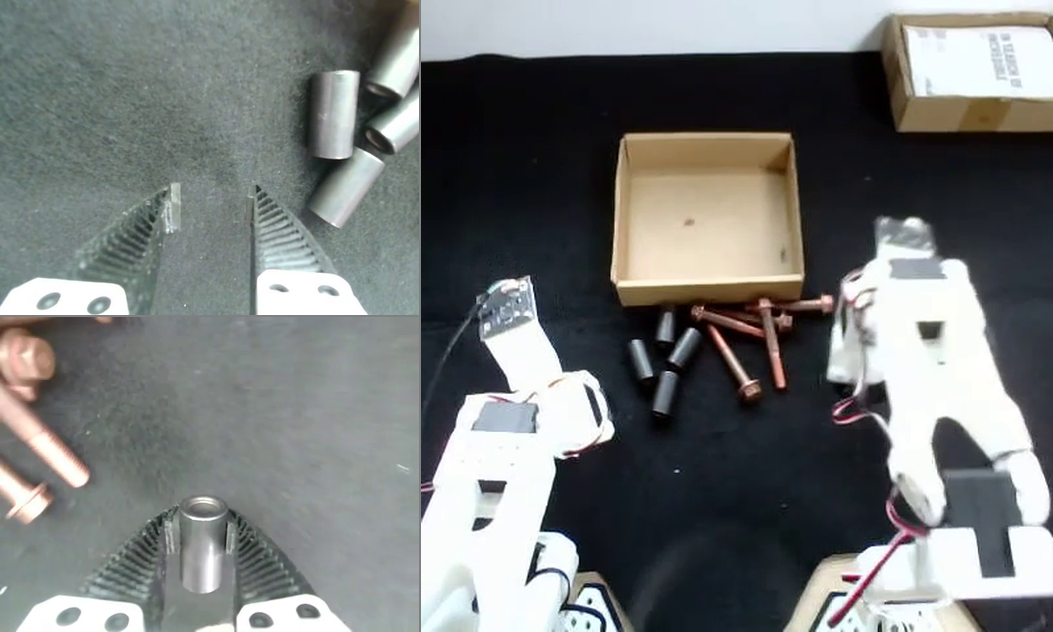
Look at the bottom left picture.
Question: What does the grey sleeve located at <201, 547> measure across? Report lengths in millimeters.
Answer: ~18 mm

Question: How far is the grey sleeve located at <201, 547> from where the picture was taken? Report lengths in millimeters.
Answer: ~115 mm

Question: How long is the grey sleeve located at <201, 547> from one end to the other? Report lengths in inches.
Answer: ~1.6 in

